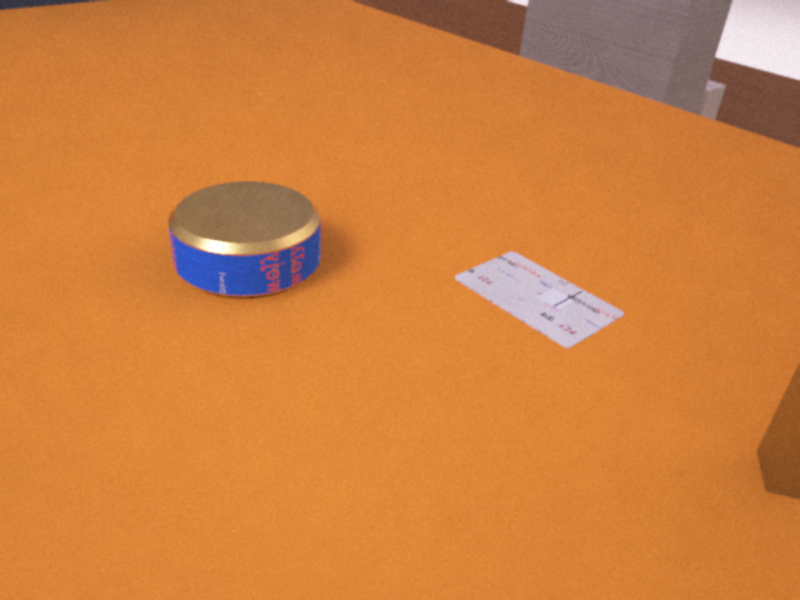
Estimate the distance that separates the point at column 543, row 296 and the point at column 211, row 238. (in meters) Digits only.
0.19
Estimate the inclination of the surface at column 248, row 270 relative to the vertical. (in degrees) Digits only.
0
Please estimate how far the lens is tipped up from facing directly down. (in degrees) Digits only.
56
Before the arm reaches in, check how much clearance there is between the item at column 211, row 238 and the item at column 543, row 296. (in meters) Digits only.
0.08
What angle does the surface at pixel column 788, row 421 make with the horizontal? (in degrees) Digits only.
90
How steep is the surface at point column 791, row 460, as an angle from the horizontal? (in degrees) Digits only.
90
